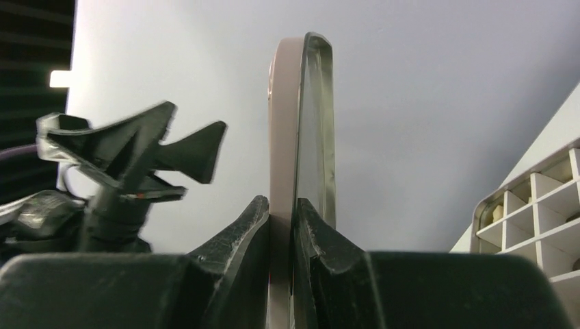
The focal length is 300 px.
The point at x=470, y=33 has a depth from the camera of 47 cm.
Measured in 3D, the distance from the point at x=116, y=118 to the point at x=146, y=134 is 53 cm.
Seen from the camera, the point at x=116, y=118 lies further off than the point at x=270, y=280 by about 58 cm.
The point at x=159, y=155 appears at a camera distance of 37 cm.
